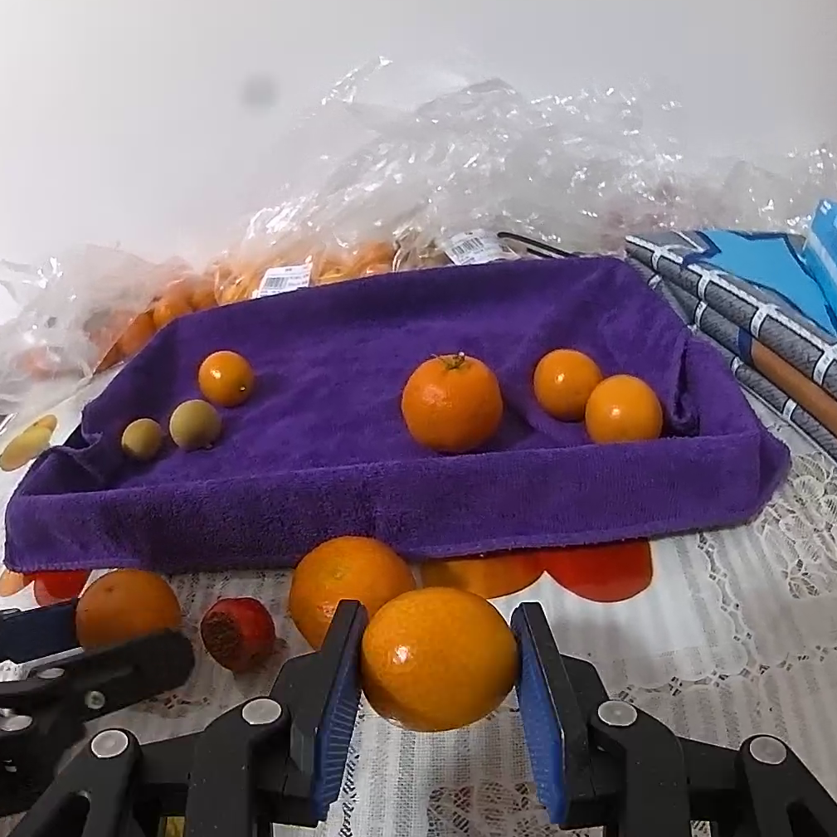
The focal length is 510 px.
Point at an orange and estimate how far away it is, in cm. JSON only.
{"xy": [348, 566], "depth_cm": 14.7}
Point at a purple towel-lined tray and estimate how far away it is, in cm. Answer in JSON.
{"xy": [344, 477], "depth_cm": 16.6}
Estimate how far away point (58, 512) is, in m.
0.184
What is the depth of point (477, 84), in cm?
35.9
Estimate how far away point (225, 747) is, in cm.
6.6
